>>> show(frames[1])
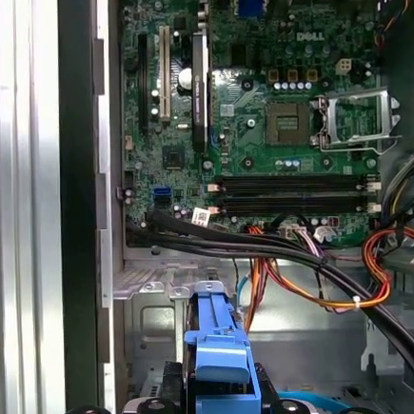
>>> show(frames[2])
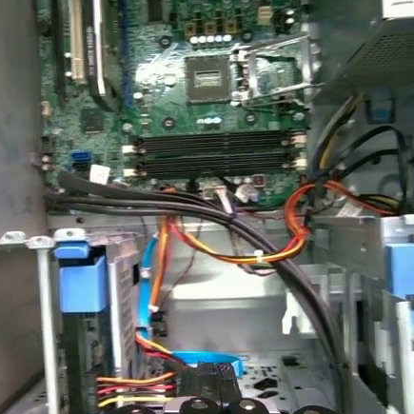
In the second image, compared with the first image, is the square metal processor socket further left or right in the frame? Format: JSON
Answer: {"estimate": "left"}
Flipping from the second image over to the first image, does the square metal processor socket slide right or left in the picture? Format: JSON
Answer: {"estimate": "right"}
